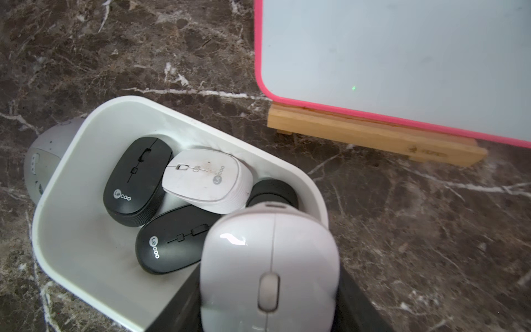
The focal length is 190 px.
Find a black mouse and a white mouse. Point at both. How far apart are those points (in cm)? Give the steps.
Black mouse: pixel (133, 192), depth ~ 19.9 cm
White mouse: pixel (270, 275), depth ~ 7.2 cm
Gap in the image plane ~ 14.2 cm
Depth gap = 19.9 - 7.2 = 12.7 cm
Straight-line distance = sqrt(gap in the image plane**2 + depth gap**2) = sqrt(14.2**2 + 12.7**2) = 19.1 cm
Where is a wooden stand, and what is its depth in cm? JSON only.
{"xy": [426, 145], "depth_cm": 16.5}
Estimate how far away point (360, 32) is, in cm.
13.0
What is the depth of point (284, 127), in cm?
18.3
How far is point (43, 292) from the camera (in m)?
0.221
